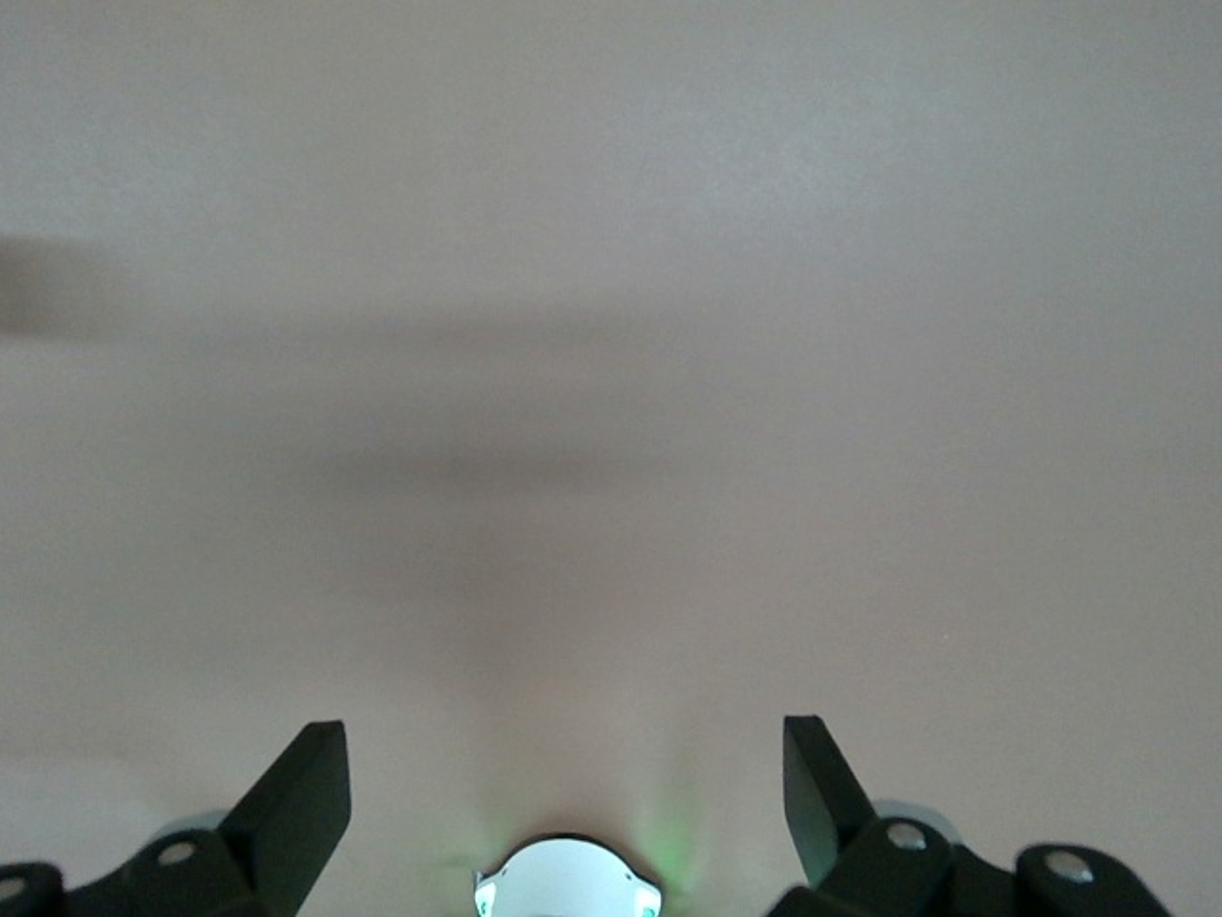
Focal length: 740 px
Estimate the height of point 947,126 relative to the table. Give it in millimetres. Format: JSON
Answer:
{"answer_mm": 0}
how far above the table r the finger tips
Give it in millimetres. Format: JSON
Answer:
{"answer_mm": 448}
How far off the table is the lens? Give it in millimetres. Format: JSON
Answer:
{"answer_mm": 585}
